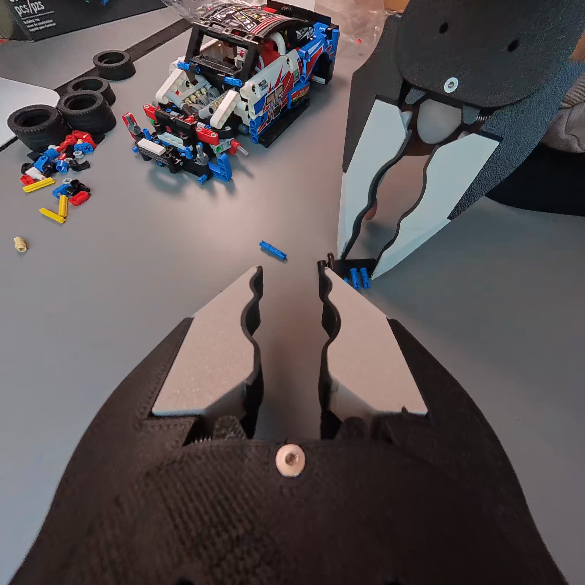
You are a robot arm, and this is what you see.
What margin of depth does pixel x=40, y=280 have over pixel x=161, y=374? around 0.11 m
As seen in the photo, which lies farther from the camera: pixel x=251, y=69 or pixel x=191, y=296? pixel x=251, y=69
Which has the larger distance to the camera, pixel x=306, y=31 or pixel x=17, y=242? pixel x=306, y=31
distance camera the loose blue pin at x=273, y=250 around 0.20 m
what's the real distance the loose blue pin at x=273, y=250 to pixel x=161, y=374 around 0.14 m
From this vantage point, how far off is pixel x=255, y=223? around 0.21 m
